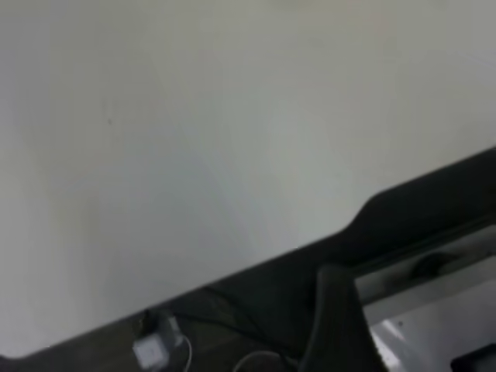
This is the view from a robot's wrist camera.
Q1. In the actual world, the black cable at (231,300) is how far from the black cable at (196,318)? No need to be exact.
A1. About 0.13 metres

